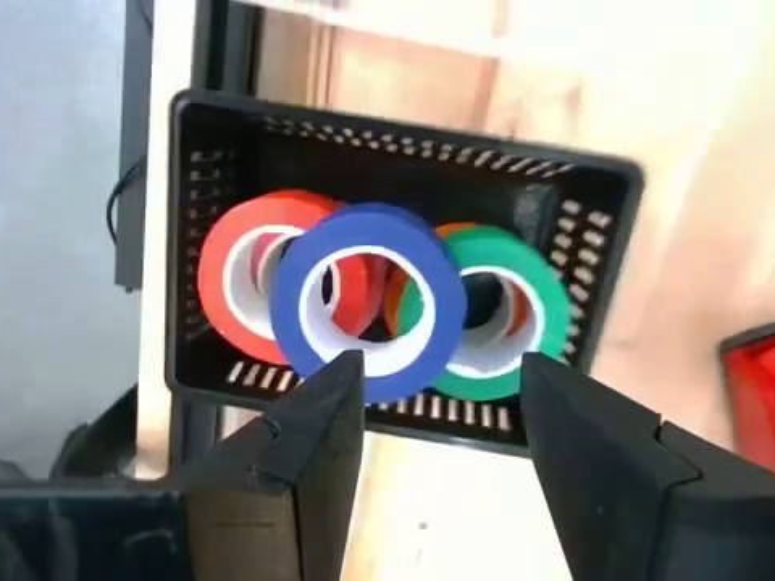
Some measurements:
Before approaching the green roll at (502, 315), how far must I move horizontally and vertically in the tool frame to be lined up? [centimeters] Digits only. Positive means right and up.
(3.1, -2.6)
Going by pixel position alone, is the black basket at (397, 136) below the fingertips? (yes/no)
No.
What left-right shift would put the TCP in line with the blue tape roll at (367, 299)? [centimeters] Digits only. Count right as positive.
-2.2
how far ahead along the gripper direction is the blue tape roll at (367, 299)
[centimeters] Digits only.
7.9
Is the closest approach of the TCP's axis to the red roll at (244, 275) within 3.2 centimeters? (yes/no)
No.
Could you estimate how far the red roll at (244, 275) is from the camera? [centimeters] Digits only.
18.8
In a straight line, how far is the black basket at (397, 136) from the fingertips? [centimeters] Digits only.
9.1
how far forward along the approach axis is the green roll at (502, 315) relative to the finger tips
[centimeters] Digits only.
10.2
